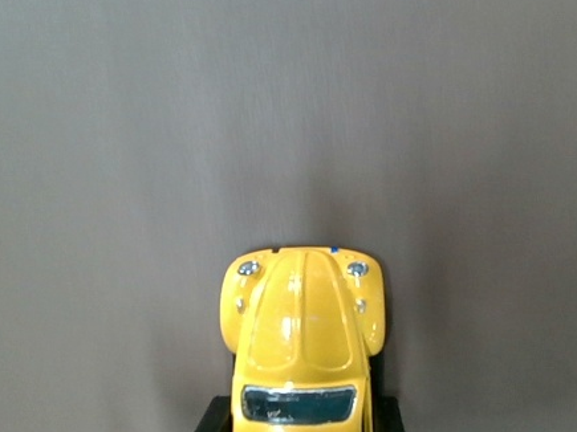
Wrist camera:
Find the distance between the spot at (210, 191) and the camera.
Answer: around 155 millimetres
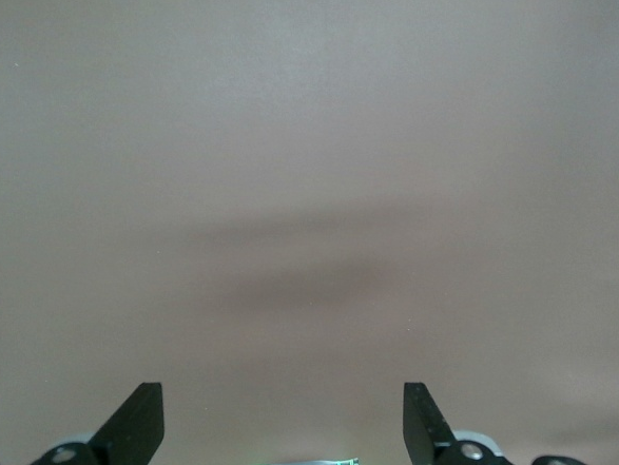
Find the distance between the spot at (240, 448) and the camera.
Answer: around 655 millimetres
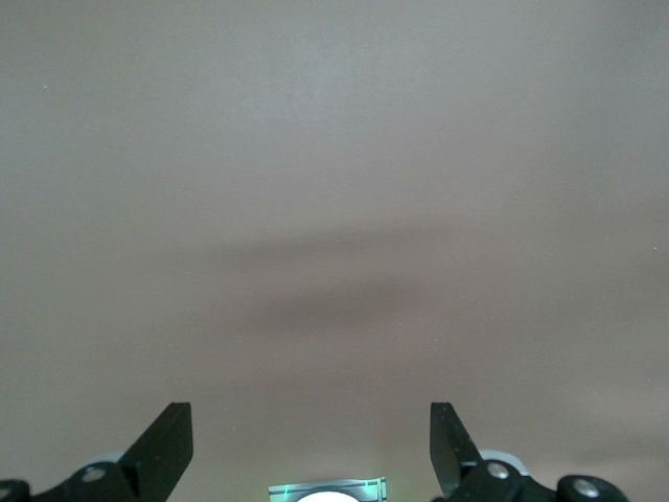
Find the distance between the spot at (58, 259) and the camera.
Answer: around 551 millimetres
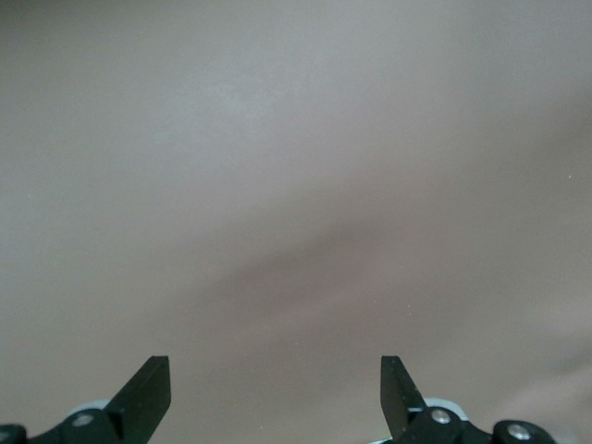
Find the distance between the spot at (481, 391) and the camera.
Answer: around 666 millimetres
